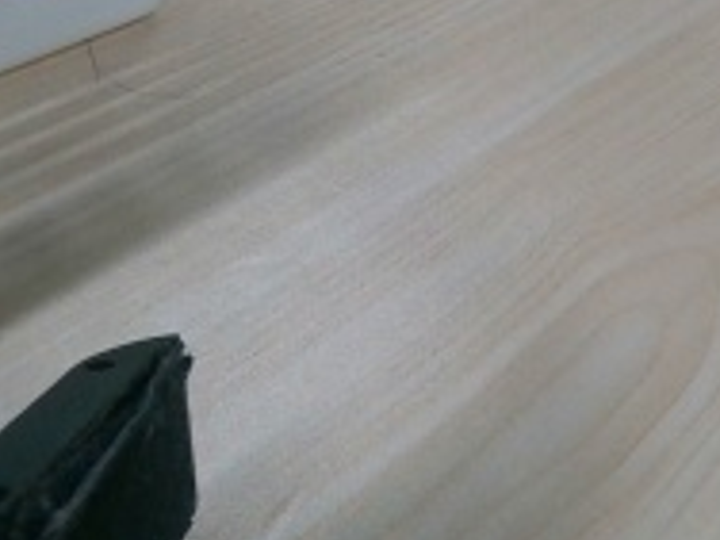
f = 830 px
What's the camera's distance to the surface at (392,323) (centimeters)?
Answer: That's 14.2 cm.
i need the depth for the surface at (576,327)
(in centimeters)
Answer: That's 15.1 cm.
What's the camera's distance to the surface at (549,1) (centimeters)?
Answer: Its depth is about 20.6 cm.
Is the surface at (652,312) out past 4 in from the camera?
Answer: Yep
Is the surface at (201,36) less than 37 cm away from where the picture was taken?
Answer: Yep
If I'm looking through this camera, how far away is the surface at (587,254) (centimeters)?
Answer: Around 16.1 cm.
